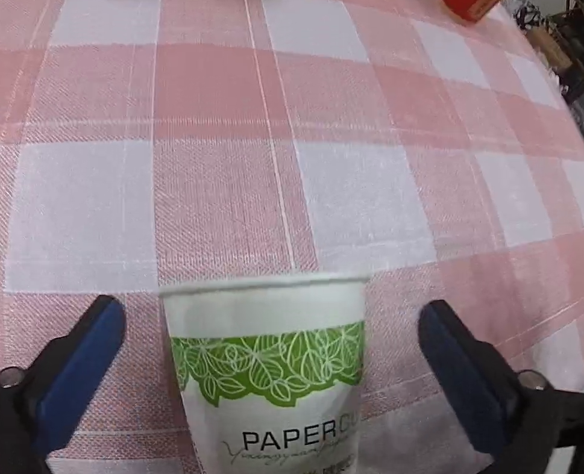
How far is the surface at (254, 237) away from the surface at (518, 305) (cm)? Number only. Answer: 18.8
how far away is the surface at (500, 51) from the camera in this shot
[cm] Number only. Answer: 35.1
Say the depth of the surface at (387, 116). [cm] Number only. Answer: 23.7
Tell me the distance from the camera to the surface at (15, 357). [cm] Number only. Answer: 12.2
